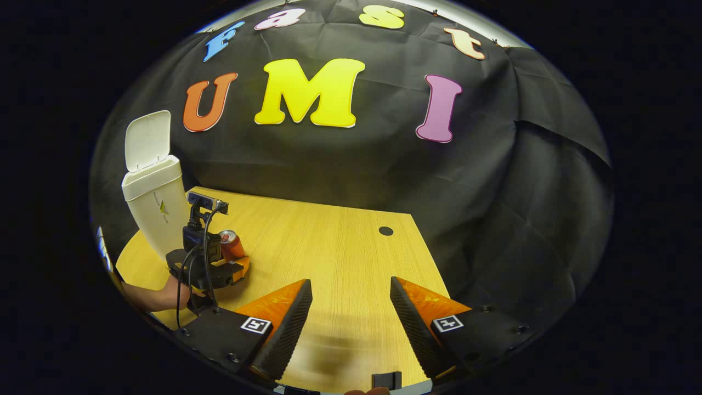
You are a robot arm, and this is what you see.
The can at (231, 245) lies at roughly 33.7 centimeters from the camera.
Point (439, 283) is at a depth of 43.2 centimeters.
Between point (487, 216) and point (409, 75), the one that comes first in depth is point (409, 75).
